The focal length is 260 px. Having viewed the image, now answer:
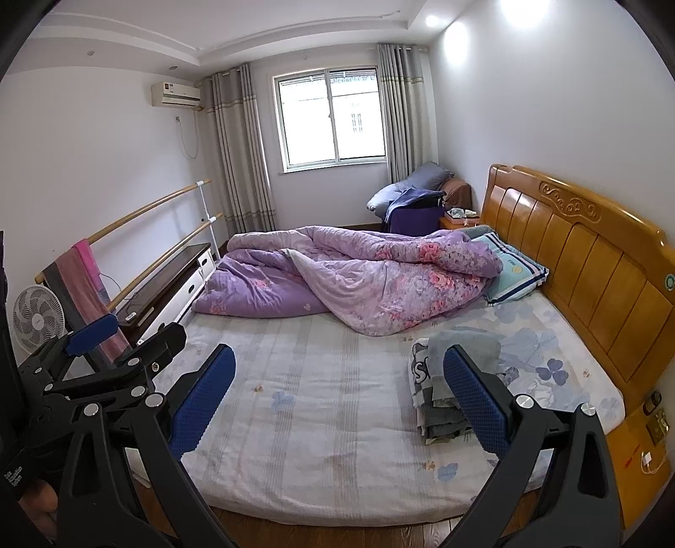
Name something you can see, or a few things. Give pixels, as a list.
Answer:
- wooden headboard [591,269]

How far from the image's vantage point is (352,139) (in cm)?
323.2

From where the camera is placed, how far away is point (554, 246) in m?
1.002

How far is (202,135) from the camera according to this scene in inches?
116.68

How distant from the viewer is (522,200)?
1.310m

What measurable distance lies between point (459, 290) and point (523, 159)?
117.4 centimetres

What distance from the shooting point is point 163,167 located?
226.9 cm

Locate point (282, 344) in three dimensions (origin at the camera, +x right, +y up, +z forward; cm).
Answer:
(-23.5, -31.4, 110.6)

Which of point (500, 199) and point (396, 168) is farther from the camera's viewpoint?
point (396, 168)

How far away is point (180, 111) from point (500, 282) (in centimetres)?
382.3

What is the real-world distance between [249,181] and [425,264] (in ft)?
9.464

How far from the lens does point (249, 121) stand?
2.916m

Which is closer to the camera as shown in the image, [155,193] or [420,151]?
[155,193]

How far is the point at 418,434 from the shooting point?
0.662 metres

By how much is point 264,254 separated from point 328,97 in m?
2.666

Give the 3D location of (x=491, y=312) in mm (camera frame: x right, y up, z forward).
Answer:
(767, -189, 1100)

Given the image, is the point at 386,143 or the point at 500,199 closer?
the point at 500,199

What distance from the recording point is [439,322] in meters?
1.109
